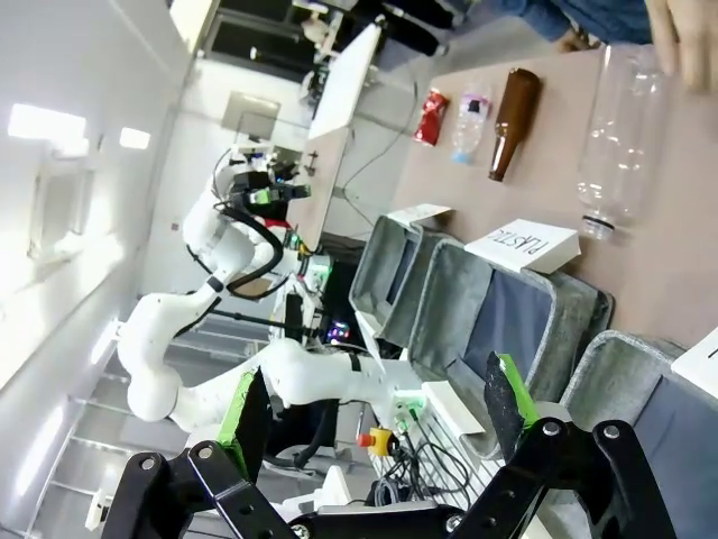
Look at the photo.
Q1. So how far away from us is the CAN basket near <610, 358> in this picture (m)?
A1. 0.330 m, roughly.

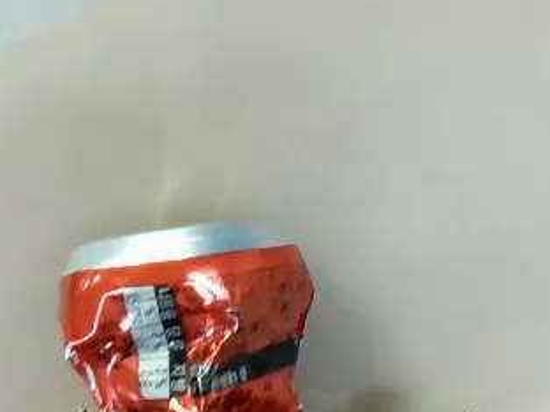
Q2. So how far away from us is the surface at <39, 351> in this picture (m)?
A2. 0.164 m, roughly.

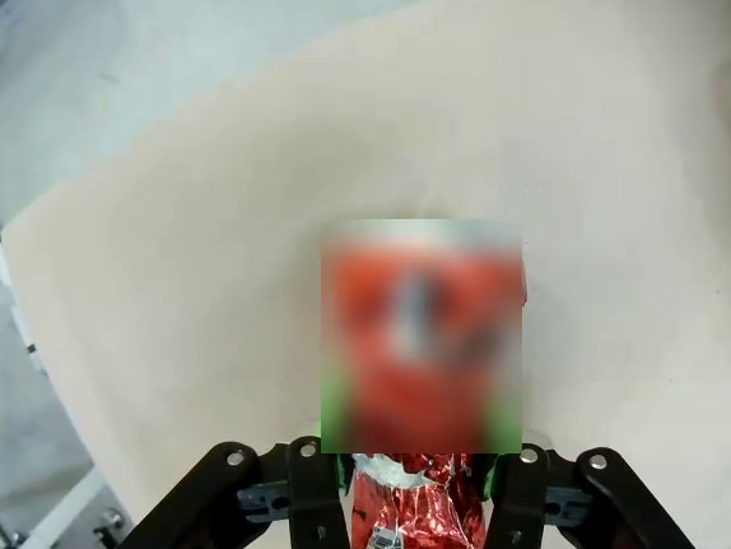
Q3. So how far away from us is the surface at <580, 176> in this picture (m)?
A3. 0.141 m, roughly.

